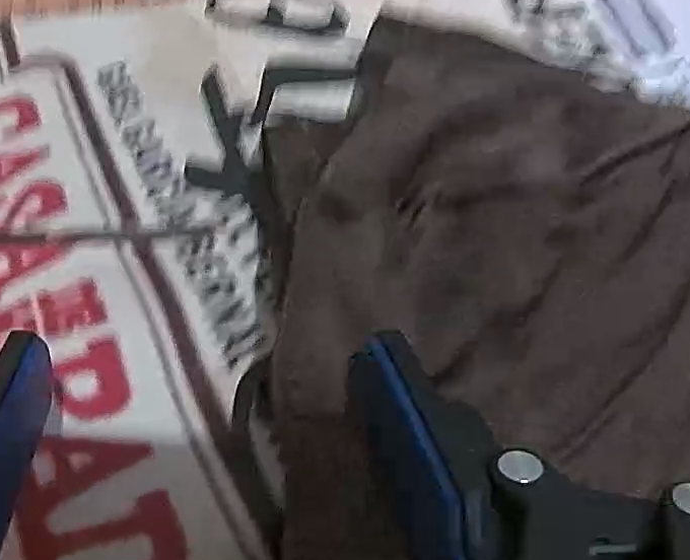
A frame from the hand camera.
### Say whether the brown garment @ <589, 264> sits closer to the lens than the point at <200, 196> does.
yes

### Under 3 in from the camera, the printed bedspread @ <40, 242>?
no

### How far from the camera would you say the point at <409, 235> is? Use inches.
7 in

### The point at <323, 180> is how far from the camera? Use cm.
18 cm

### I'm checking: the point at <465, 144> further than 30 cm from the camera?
no

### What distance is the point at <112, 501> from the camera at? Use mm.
133 mm

